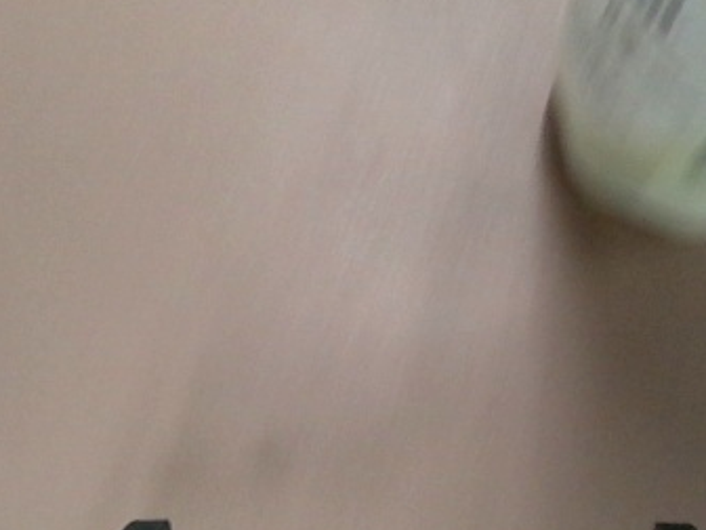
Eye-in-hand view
Tell me the distance from the viewpoint to the spot at pixel 604,127.
Answer:
6.9 inches
Depth to the spot at pixel 574,356, please.
Answer:
7.8 inches
Report the point-to-point distance between the spot at pixel 76,455 and the spot at pixel 146,152.
Answer:
3.1 inches
Let me know the depth of the spot at pixel 76,455.
Answer:
8.0 inches
